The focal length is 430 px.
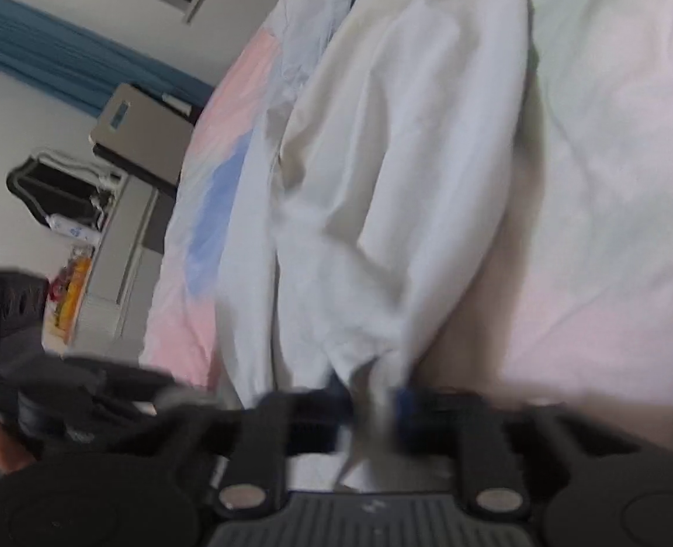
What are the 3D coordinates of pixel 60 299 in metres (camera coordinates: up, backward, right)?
(-0.091, -1.286, -0.957)

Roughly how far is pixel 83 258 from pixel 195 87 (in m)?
1.018

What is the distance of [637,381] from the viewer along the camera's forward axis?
0.344 feet

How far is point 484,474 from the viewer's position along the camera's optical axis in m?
0.061

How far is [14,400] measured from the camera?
175 millimetres

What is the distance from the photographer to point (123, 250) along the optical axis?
4.603 feet

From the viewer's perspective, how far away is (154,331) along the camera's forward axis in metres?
0.583

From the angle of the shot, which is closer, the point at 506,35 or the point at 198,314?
the point at 506,35

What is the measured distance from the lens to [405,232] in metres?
0.169

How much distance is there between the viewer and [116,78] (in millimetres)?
1750

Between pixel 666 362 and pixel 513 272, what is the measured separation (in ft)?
0.218

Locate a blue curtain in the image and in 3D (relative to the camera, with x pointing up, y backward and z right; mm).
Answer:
(31, 48), at (1076, -1520, -1515)

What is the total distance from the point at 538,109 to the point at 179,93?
2.049 meters

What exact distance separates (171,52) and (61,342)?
1.369 meters

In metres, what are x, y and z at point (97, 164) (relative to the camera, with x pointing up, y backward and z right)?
(0.500, -1.776, -1.124)

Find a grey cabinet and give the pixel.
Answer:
(136, 217)

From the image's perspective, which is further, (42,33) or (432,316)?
(42,33)

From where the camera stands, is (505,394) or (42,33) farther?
(42,33)

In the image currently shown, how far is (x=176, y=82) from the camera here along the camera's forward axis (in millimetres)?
1833
